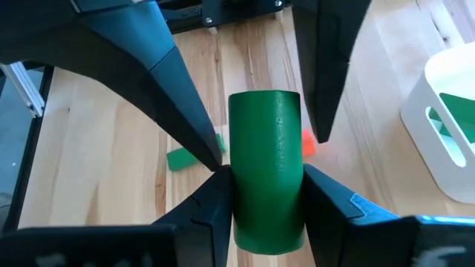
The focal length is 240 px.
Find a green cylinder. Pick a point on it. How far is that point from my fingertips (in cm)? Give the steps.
Where the fingertips would meet: pixel (264, 175), depth ≈ 10.9 cm
Green cylinder: pixel (264, 110), depth ≈ 9.1 cm
Ahead = object depth - fingertip depth = 9.1 - 10.9 = -1.8 cm
Right of the fingertips ≈ -0.2 cm
Down from the fingertips ≈ -2.7 cm
Total distance = √(ahead² + right² + down²) = √((-1.8)² + (-0.2)² + (-2.7)²) = 3.3 cm
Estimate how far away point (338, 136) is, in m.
0.293
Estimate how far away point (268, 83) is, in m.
0.339
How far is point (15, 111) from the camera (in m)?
0.437
